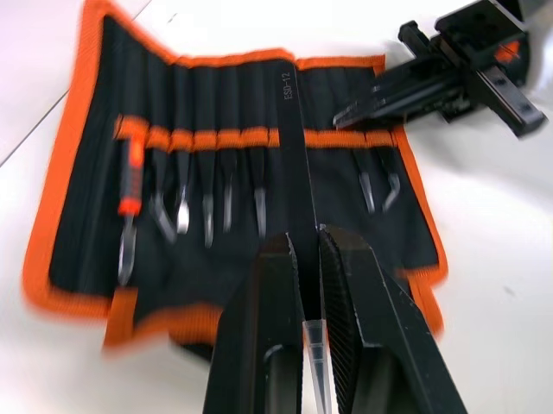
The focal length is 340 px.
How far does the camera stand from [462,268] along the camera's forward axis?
0.628ft

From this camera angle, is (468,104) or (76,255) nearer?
(76,255)

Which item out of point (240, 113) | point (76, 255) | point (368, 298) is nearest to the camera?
point (368, 298)

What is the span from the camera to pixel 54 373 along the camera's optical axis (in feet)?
0.481

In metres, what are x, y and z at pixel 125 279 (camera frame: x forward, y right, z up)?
(0.164, -0.073, -0.035)

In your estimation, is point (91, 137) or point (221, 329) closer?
point (221, 329)

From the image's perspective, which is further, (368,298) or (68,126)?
(68,126)

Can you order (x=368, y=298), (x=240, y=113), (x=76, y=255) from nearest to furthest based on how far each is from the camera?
1. (x=368, y=298)
2. (x=76, y=255)
3. (x=240, y=113)

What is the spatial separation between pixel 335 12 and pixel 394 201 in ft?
0.554

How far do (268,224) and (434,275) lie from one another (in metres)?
0.095

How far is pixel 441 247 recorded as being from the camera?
0.193 metres

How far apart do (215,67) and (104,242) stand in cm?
13.8

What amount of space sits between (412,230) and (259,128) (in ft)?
0.361

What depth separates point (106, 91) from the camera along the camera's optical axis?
0.661 ft

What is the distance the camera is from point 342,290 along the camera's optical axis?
0.066 m

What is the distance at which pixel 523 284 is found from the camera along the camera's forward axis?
191mm

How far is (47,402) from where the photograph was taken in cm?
14.3

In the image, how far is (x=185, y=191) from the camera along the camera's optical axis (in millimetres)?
188

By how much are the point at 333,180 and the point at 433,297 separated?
85 mm

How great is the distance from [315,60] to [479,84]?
0.109 m

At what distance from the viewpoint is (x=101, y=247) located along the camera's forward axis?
0.168 m

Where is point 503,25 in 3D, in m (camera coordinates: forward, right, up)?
(0.180, 0.122, 0.098)

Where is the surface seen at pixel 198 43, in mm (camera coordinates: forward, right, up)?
(242, -56, 117)
